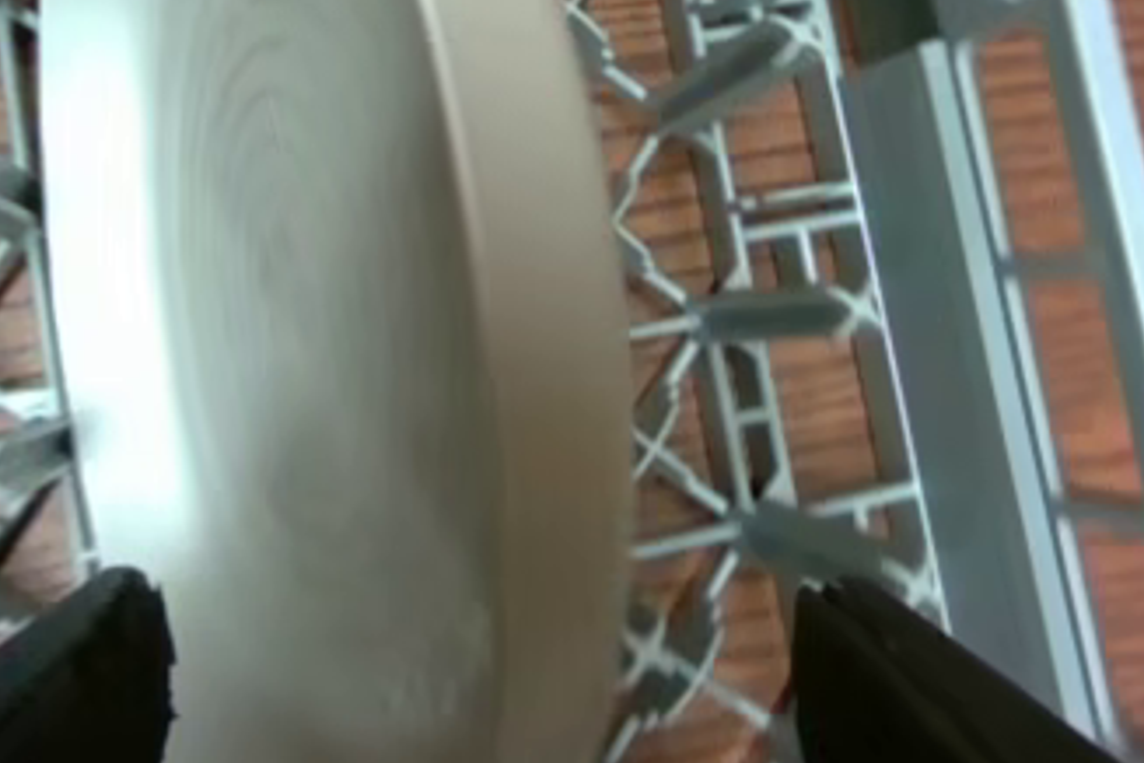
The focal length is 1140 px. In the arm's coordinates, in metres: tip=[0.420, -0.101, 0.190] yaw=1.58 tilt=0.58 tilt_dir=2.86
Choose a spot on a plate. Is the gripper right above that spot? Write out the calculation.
Plate: at (344, 358)
Spot straight below the gripper: (477, 635)
Offset right in the picture ≈ -0.007 m
Offset up in the picture ≈ 0.023 m
Picture right, in the arm's axes = (cos(yaw), sin(yaw)) = (cos(1.58), sin(1.58)) = (-0.009, 1.000)
Picture up, in the arm's axes = (-sin(yaw), cos(yaw)) = (-1.000, -0.009)
Move = offset right * picture right + offset up * picture up = -0.007 * (-0.009, 1.000) + 0.023 * (-1.000, -0.009) = (-0.023, -0.007) m
Goal = tip + move = (0.420, -0.101) + (-0.023, -0.007) = (0.397, -0.108) m
Distance to move = sqrt((-0.023)^2 + (-0.007)^2) = 0.024 m
Lined up (within 0.02 m)? 0.024 >= 0.02, so no
